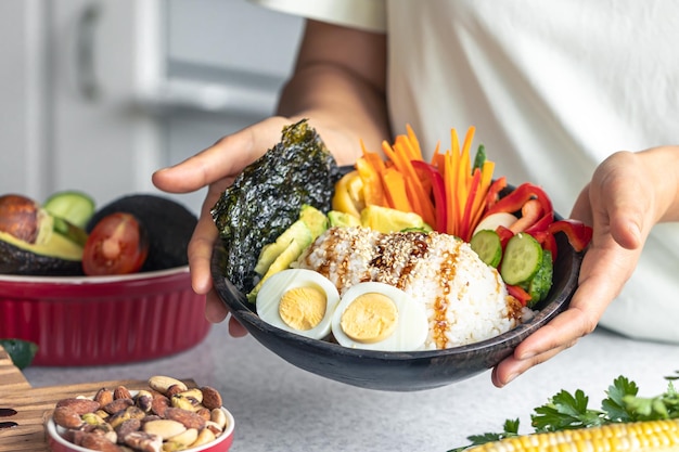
In reality, the boiled egg half at (x=380, y=319) is 4 centimetres wide.
Physically, the boiled egg half at (x=380, y=319) is about 5 centimetres in length.
Between the black ceramic bowl at (x=400, y=363) and the avocado slice at (x=281, y=262), the one that comes first in depth is the black ceramic bowl.
